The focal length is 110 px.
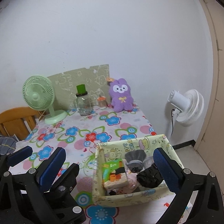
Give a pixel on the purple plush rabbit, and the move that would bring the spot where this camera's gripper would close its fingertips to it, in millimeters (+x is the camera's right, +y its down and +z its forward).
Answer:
(121, 96), offset (61, -135, 503)

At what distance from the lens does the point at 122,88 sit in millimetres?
646

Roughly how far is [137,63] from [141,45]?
0.14 metres

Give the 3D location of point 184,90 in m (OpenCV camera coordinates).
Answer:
(0.645, -0.199, 0.774)

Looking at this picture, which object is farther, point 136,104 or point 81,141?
point 136,104

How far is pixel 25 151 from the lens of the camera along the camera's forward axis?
125 millimetres

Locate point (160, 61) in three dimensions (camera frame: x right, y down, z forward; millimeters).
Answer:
(360, -377, 665)

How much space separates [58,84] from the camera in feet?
2.24

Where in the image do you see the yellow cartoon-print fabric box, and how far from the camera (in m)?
(134, 143), 0.278 m

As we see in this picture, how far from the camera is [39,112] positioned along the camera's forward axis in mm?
706

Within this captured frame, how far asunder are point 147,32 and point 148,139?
71.8 cm

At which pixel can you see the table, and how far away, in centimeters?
(75,131), 51.0 centimeters

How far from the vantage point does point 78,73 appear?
26.18 inches

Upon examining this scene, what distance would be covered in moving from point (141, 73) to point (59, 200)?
30.49 inches

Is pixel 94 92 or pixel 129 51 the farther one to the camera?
pixel 94 92

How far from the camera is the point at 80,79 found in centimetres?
68.8

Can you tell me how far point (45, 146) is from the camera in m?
0.42

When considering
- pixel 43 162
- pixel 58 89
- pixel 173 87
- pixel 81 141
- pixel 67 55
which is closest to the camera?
pixel 43 162

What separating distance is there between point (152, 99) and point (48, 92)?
2.393 ft

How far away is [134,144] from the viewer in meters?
0.28
